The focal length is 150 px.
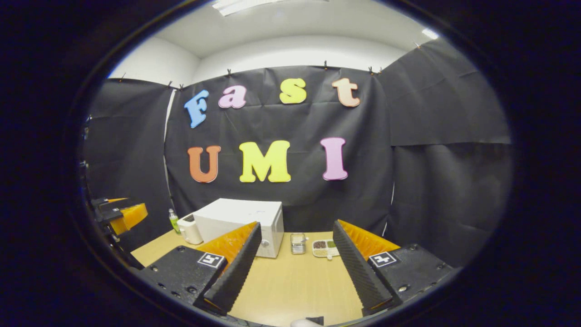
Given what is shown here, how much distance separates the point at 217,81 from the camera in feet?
2.918

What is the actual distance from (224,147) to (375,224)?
4.195ft

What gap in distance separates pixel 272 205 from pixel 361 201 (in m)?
0.594

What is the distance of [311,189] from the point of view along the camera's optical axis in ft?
3.023

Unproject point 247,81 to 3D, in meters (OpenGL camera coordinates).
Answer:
(-0.346, 0.753, -0.907)

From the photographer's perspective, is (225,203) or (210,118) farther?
(210,118)

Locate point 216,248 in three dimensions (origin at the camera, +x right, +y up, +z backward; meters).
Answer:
(-0.057, -0.069, -0.083)

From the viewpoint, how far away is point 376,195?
85.9 centimetres

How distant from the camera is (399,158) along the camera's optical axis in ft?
2.432

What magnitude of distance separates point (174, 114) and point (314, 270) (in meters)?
1.437

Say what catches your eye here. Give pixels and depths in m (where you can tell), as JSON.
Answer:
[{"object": "tray", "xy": [324, 247], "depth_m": 0.627}, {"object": "small wire basket", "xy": [298, 242]}, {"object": "microwave oven", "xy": [240, 223]}]

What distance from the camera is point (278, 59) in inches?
34.87

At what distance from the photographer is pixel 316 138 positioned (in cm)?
90.3

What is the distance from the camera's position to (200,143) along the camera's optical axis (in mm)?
887

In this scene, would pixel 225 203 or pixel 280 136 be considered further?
pixel 280 136

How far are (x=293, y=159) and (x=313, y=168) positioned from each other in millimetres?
143

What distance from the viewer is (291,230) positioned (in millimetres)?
960
